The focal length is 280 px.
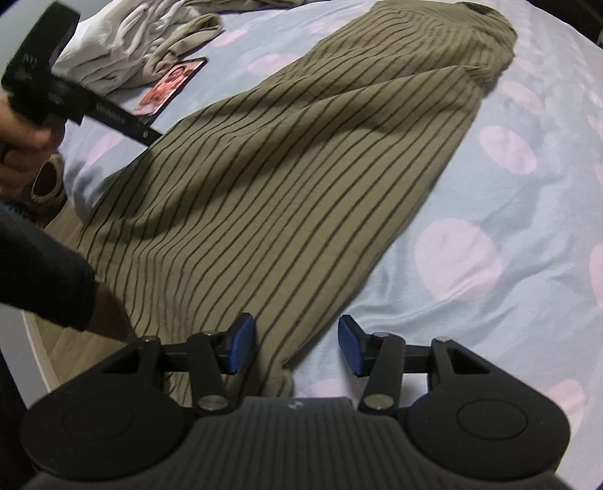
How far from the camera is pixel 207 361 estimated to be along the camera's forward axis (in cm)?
7.6

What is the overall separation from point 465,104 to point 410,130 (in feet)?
0.28

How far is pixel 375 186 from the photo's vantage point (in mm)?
196

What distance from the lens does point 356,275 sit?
0.588 feet

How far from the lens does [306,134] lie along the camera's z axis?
0.711 ft

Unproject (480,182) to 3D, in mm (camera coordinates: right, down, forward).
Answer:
(155, -61, 195)

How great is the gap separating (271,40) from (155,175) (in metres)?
0.31

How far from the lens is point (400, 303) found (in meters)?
0.18

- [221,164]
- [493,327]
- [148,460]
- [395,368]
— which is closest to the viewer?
[148,460]

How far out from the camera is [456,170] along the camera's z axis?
20.3cm

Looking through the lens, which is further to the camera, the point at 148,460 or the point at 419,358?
the point at 419,358

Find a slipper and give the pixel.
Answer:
(47, 181)

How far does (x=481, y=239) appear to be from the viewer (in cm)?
17.7

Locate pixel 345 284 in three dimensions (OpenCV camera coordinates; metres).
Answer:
(0.031, 0.019, 0.177)

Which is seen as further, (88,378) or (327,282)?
(327,282)

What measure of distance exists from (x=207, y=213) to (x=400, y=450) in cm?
21.7

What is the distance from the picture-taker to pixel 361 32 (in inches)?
10.90

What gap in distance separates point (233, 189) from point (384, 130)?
0.449 feet
